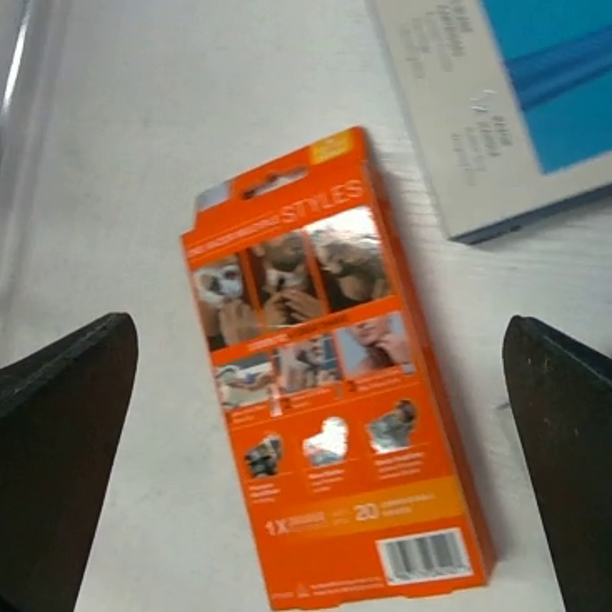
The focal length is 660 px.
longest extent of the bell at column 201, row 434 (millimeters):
can't see any bell
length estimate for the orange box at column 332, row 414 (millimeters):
193
